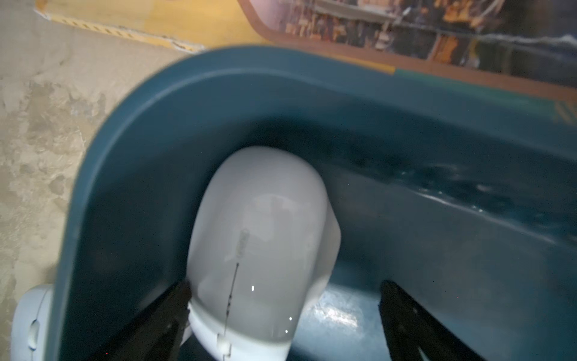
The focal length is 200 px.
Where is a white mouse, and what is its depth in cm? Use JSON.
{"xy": [259, 233], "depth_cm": 7.9}
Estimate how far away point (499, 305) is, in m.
0.097
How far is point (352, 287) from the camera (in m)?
0.107
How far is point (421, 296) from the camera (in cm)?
10.2
